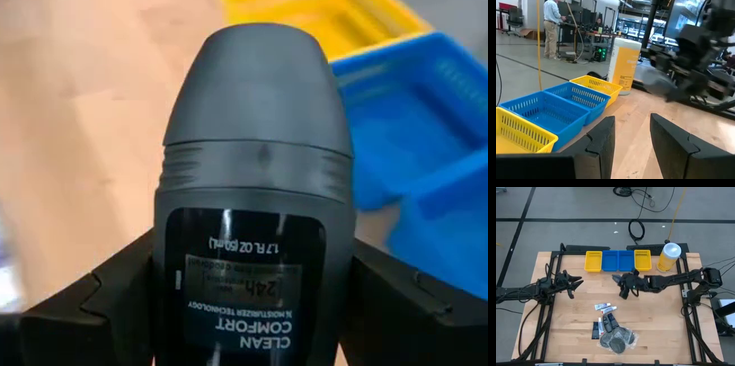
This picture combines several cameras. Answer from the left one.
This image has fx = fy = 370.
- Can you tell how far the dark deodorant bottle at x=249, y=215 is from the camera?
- 7.4 centimetres
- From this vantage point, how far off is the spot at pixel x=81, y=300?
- 6.0 centimetres
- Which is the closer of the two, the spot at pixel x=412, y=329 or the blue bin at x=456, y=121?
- The spot at pixel x=412, y=329
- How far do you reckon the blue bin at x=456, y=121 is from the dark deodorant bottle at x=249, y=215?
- 32.0 centimetres
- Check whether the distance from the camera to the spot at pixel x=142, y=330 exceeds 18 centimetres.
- No
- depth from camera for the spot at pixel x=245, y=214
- 7.4 centimetres
